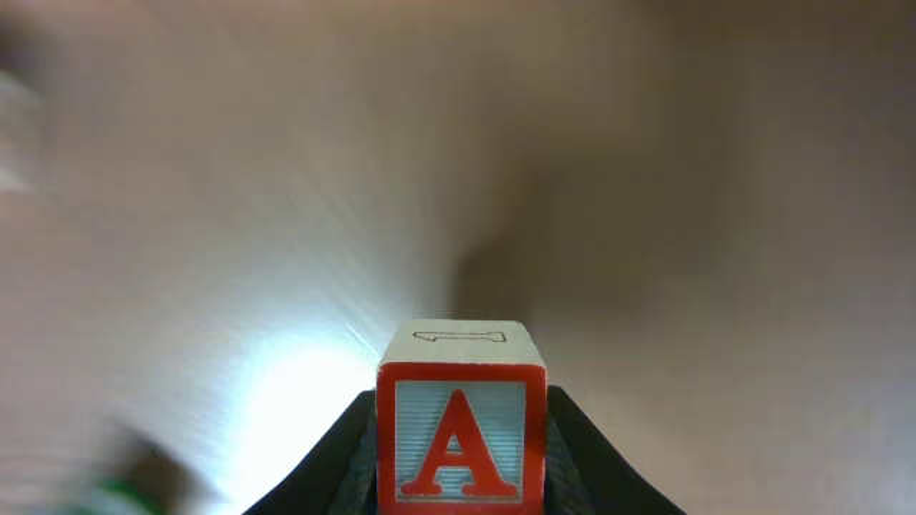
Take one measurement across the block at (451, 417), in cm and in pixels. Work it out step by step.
Real span ≈ 2.8 cm
Endpoints: (378, 417), (546, 417)
Apparent span = 546 - 378 = 168 px
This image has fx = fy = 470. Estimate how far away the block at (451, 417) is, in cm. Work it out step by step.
Distance = focal length · real span / apparent span = 470 · 2.8 / 168 = 7.8 cm
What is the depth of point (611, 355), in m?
0.133
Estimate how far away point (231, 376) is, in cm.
14.0
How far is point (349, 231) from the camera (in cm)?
13.5
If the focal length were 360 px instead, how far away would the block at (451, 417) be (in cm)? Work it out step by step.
Distance = focal length · real span / apparent span = 360 · 2.8 / 168 = 6.0 cm
